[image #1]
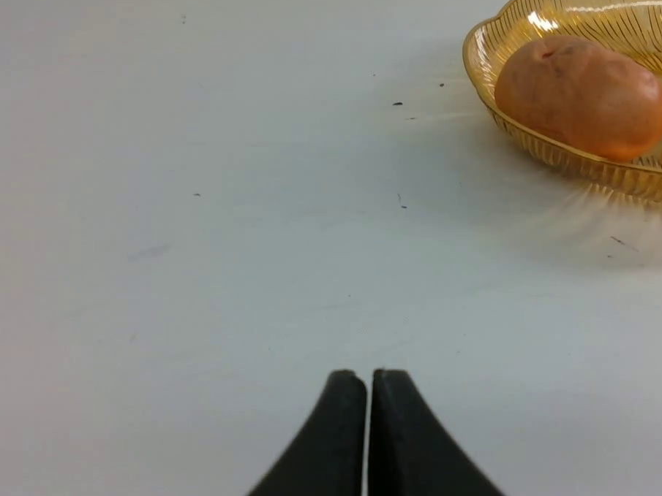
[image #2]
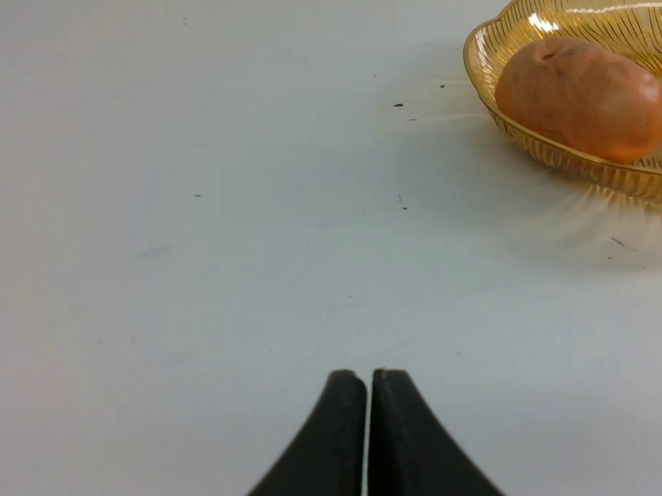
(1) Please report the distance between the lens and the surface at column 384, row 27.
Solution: It's about 530 millimetres away.
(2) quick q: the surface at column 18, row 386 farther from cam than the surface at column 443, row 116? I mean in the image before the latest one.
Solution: Nope
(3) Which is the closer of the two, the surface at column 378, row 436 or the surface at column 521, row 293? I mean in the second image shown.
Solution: That's the surface at column 378, row 436.
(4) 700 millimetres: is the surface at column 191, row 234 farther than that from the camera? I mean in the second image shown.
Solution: Nope
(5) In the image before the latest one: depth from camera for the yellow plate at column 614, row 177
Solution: Depth: 313 millimetres.
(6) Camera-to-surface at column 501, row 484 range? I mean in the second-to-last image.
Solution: The surface at column 501, row 484 sits about 230 millimetres away.
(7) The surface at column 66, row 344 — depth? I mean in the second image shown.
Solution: About 299 millimetres from the camera.
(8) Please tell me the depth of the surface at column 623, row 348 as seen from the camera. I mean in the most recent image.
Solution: 271 millimetres or so.
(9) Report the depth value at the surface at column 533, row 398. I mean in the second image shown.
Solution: The camera is 256 millimetres from the surface at column 533, row 398.
